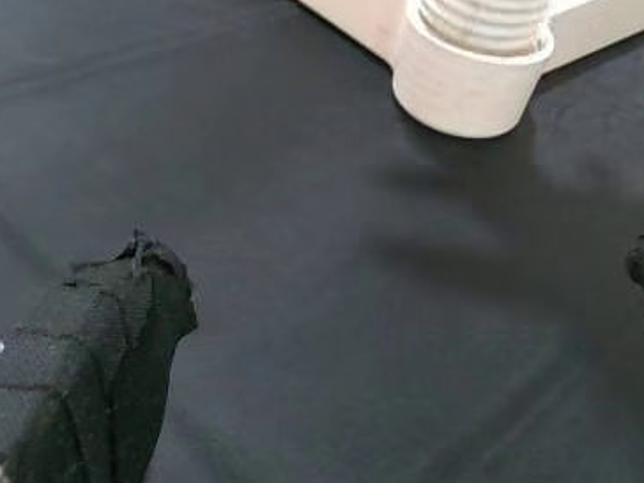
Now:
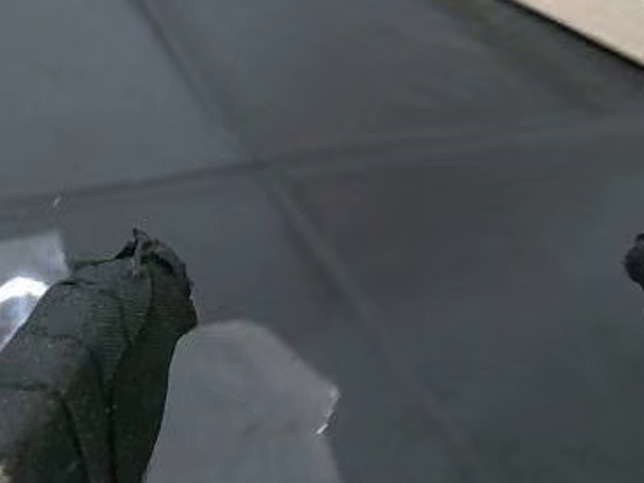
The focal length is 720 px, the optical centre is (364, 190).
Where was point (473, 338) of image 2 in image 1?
hidden
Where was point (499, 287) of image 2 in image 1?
[208, 190]
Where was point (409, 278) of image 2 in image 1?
[102, 202]
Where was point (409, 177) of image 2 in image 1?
[108, 89]
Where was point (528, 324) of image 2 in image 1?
[238, 223]
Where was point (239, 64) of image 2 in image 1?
out of view
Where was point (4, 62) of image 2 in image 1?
out of view
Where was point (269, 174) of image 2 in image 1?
out of view
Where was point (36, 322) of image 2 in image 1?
on the gripper
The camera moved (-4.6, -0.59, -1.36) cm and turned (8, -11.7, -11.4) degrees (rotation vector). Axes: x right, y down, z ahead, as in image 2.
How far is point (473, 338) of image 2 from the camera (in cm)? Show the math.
Match in image 1: hidden, so can't triangulate
Estimated depth ≈ 20.2 cm
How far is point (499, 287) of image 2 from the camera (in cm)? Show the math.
Match in image 1: (208, 190)
Lens distortion: small
With the camera's turn undone = (208, 190) rotated by (-8, 11.7, 11.4) degrees = (349, 274)
Parallax in x = 349 − 499 = -150 px
Pixels from centre = 349 − 364 = -15 px
Depth = (focal length × move right − pixels from centre × move ahead) / parallax = (720 × (-4.6) − (-15) × (-1.36)) / (-150) = (-3312 − 20.4) / (-150) = -3332.4 / (-150) = 22.2 cm
